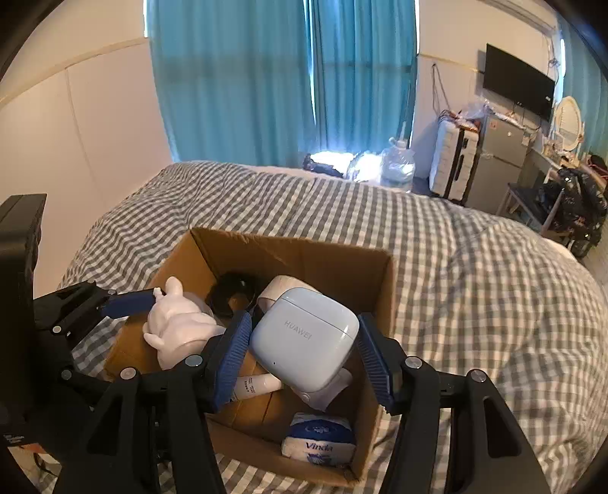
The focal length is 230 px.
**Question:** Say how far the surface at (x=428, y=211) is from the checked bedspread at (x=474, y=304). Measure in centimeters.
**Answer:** 20.6 centimeters

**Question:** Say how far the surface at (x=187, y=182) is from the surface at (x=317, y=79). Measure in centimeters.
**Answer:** 190.3 centimeters

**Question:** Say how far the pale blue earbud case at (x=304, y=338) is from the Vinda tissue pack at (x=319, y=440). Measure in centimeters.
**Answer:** 9.6 centimeters

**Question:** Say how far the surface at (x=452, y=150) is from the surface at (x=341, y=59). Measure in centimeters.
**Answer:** 125.2 centimeters

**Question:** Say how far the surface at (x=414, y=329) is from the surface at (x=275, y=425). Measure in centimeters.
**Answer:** 18.9 centimeters

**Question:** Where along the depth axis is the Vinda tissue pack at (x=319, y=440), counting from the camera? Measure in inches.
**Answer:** 5.1 inches

